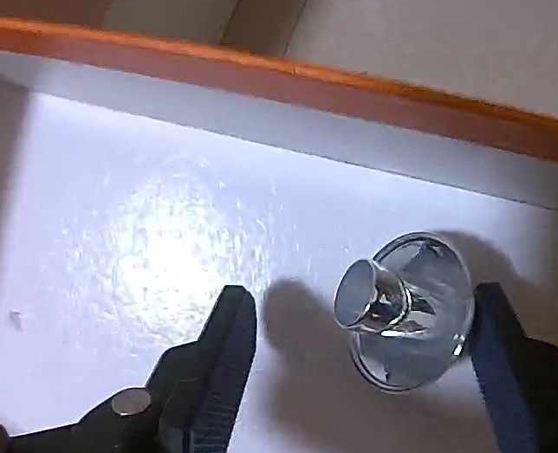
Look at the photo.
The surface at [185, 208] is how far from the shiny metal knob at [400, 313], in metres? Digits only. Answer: 0.071
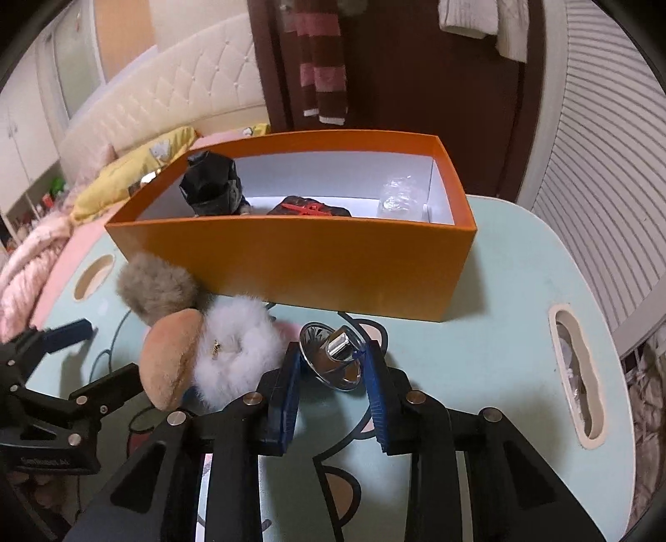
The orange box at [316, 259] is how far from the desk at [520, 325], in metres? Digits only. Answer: 0.144
